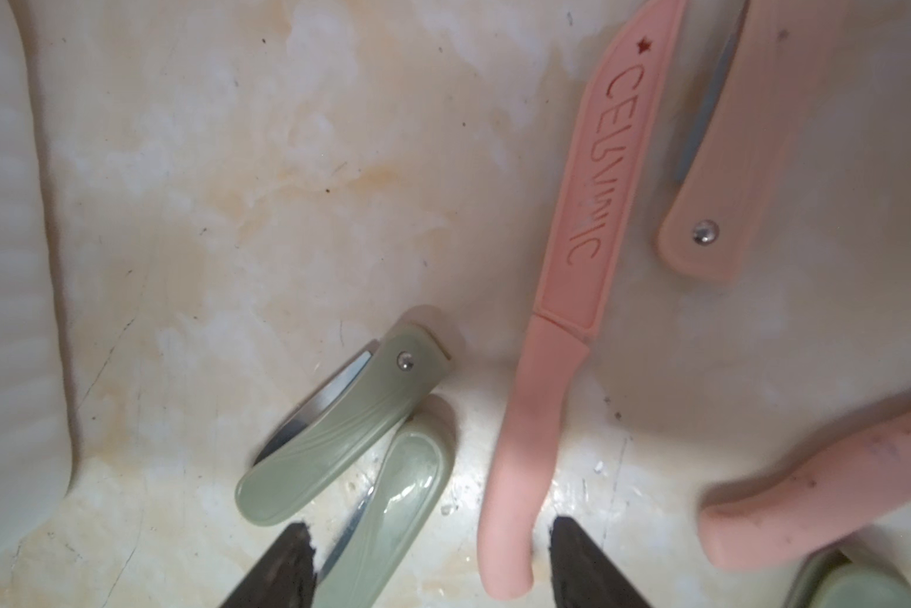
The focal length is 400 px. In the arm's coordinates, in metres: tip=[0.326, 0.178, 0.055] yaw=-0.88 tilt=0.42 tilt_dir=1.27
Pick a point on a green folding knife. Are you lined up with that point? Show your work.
Green folding knife: pixel (389, 517)
Spot straight below the gripper: (452, 478)
Offset right in the picture ≈ -0.022 m
Offset up in the picture ≈ -0.017 m
Picture right, in the arm's axes = (cos(yaw), sin(yaw)) = (cos(-0.88), sin(-0.88)) = (0.637, -0.771)
Picture up, in the arm's axes = (-sin(yaw), cos(yaw)) = (0.771, 0.637)
Move = offset right × picture right + offset up × picture up = -0.022 × (0.637, -0.771) + (-0.017) × (0.771, 0.637) = (-0.027, 0.006) m
Target = tip + move = (0.326, 0.178) + (-0.027, 0.006) = (0.299, 0.184) m
Length of the move = √((-0.027)² + 0.006²) = 0.028 m
Lined up (within 0.02 m)? 0.028 ≥ 0.02, so no
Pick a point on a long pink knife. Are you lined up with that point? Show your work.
Long pink knife: pixel (573, 257)
Spot straight below the gripper: (452, 478)
Offset right in the picture ≈ 0.035 m
Offset up in the picture ≈ 0.067 m
Picture right, in the arm's axes = (cos(yaw), sin(yaw)) = (cos(-0.88), sin(-0.88)) = (0.637, -0.771)
Picture up, in the arm's axes = (-sin(yaw), cos(yaw)) = (0.771, 0.637)
Move = offset right × picture right + offset up × picture up = 0.035 × (0.637, -0.771) + 0.067 × (0.771, 0.637) = (0.074, 0.016) m
Target = tip + move = (0.326, 0.178) + (0.074, 0.016) = (0.400, 0.194) m
Length of the move = √(0.074² + 0.016²) = 0.076 m
Lined up (within 0.02 m)? 0.076 ≥ 0.02, so no
